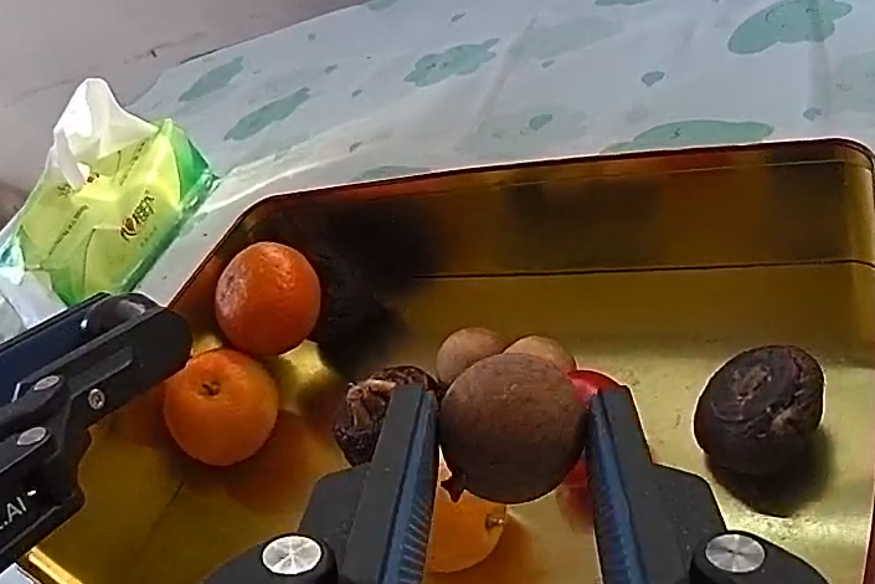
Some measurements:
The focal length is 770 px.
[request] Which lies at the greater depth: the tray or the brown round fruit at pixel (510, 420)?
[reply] The tray.
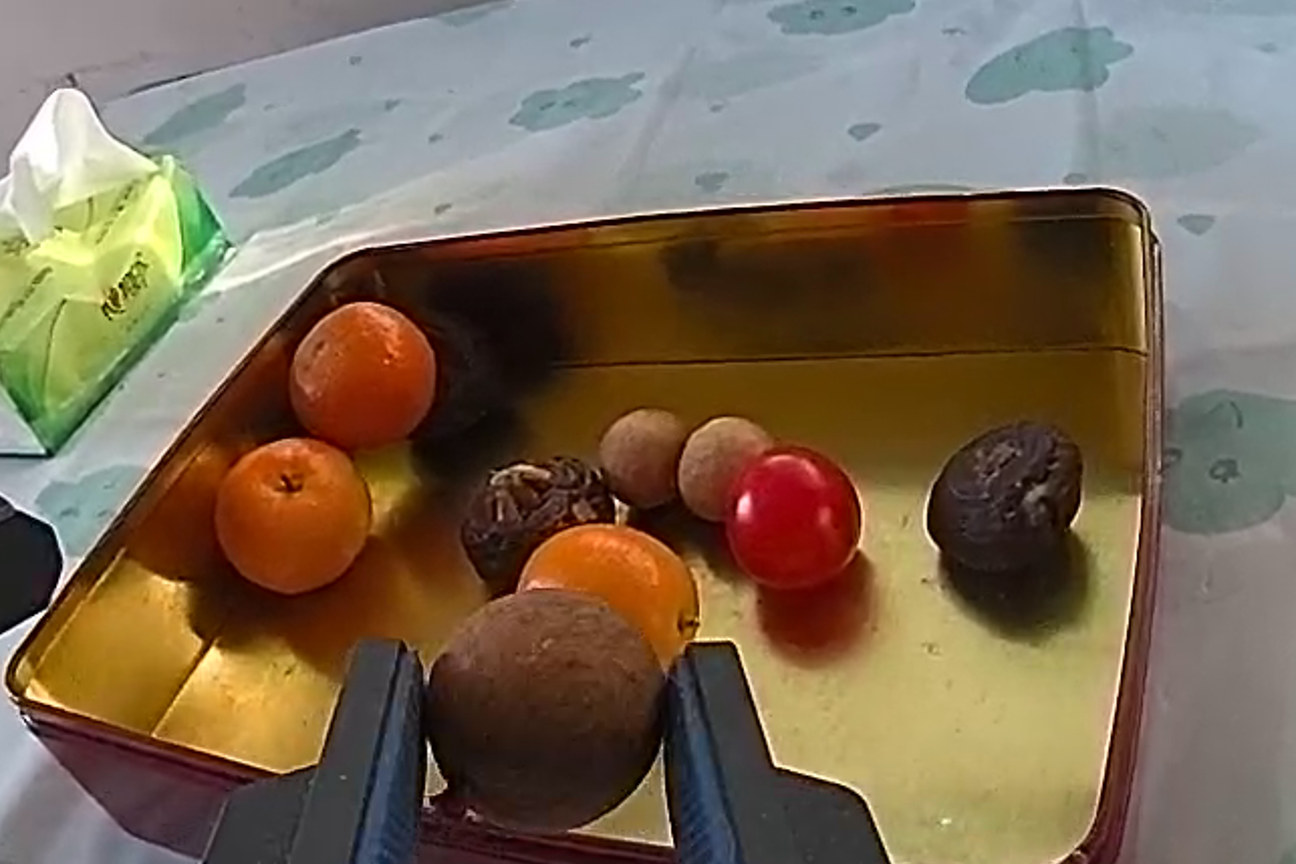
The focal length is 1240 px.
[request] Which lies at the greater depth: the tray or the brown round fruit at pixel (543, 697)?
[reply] The tray.
